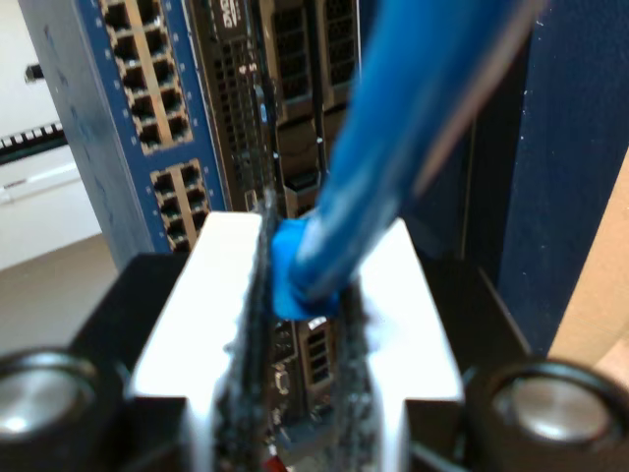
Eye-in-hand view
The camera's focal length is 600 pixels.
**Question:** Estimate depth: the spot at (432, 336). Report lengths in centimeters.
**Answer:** around 7 centimeters

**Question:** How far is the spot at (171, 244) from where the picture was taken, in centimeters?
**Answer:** around 32 centimeters

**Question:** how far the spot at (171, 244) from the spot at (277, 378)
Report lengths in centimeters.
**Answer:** around 13 centimeters

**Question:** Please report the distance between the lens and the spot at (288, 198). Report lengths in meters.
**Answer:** around 0.35 meters

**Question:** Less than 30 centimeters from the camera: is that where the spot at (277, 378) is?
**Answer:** no

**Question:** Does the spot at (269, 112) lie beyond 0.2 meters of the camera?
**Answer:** yes

